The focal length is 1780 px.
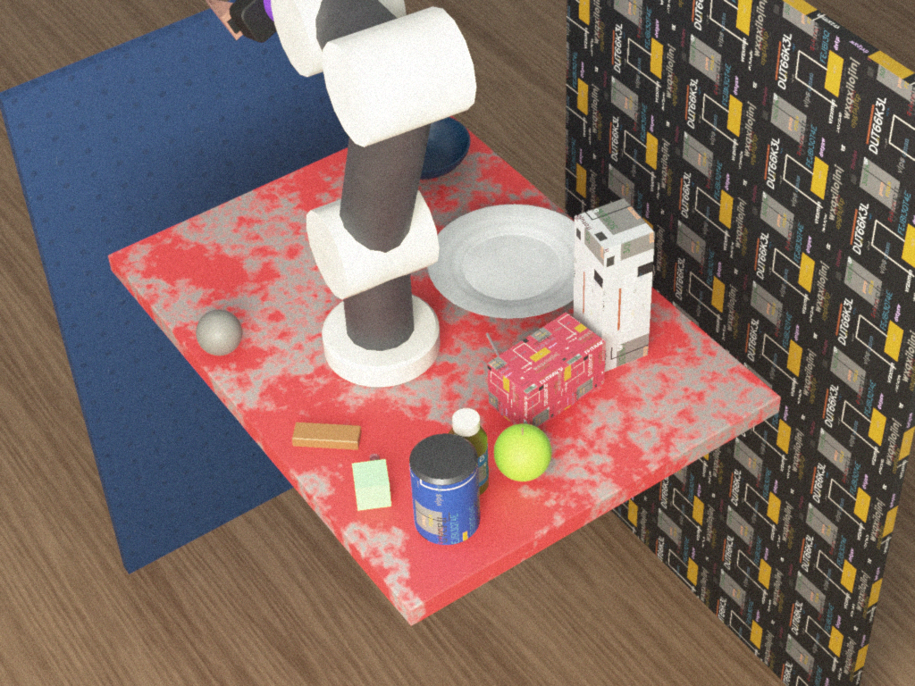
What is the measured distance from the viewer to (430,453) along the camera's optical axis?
1.92 m

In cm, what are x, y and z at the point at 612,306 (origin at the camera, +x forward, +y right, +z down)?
(207.7, 18.1, -4.2)

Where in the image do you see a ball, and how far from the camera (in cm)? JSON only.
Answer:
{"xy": [219, 332], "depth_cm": 215.3}

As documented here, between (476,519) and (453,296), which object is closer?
(476,519)

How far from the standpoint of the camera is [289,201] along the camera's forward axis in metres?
2.40

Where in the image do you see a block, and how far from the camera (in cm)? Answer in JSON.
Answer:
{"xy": [372, 484], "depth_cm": 198.6}

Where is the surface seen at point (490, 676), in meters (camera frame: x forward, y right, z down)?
(2.961, 0.054, 0.554)

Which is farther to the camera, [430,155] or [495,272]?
[430,155]

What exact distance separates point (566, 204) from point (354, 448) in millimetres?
897

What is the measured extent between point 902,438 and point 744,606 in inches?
26.29

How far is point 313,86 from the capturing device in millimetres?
2727

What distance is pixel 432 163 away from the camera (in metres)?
2.44

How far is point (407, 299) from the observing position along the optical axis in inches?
83.04

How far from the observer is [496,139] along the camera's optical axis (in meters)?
3.98

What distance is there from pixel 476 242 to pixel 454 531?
50.0 centimetres

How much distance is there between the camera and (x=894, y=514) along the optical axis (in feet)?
8.12

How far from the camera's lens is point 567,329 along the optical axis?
82.72 inches

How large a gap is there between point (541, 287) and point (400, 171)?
16.98 inches

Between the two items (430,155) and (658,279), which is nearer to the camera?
(430,155)
